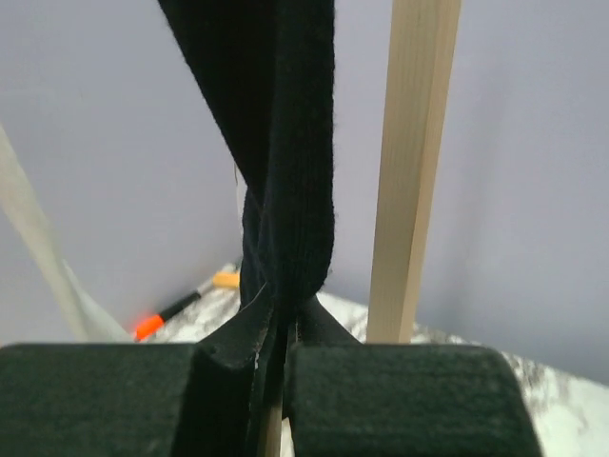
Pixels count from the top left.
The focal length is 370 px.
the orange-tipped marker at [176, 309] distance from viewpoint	0.517 metres
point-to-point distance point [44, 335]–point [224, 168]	0.319 metres
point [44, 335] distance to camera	0.389 metres
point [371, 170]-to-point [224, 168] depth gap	0.097 metres
